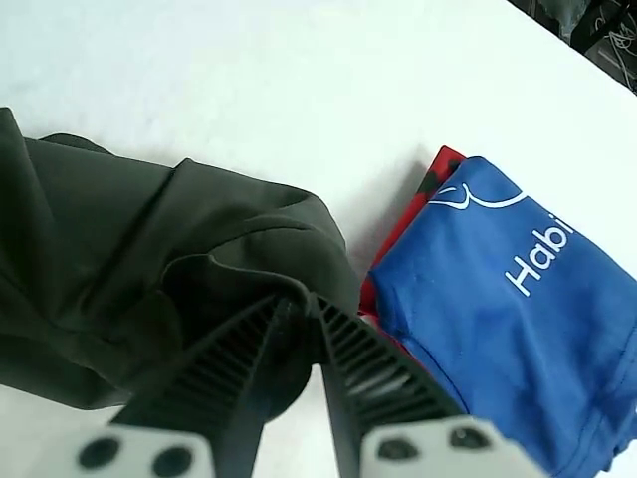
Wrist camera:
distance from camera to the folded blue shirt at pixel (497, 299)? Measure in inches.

9.3 in

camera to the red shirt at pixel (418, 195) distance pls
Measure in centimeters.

27.9 cm

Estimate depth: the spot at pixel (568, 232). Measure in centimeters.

27.1 cm

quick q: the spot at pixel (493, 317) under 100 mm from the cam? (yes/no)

no

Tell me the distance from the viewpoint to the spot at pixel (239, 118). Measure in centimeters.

26.9 cm

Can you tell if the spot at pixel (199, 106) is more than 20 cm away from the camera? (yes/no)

yes

